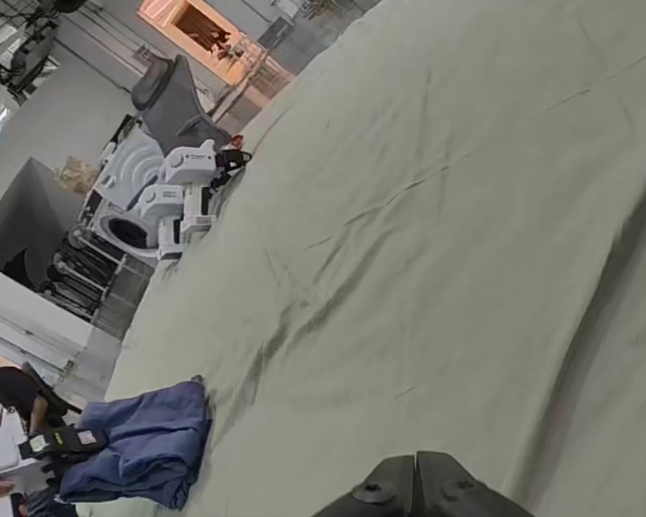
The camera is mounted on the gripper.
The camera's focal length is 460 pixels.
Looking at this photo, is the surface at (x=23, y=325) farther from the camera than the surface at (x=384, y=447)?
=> yep
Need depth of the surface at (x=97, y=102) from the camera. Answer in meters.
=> approximately 7.24 m
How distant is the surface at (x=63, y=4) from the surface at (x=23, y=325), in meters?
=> approximately 4.70 m
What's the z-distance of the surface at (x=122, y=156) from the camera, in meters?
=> approximately 2.83 m
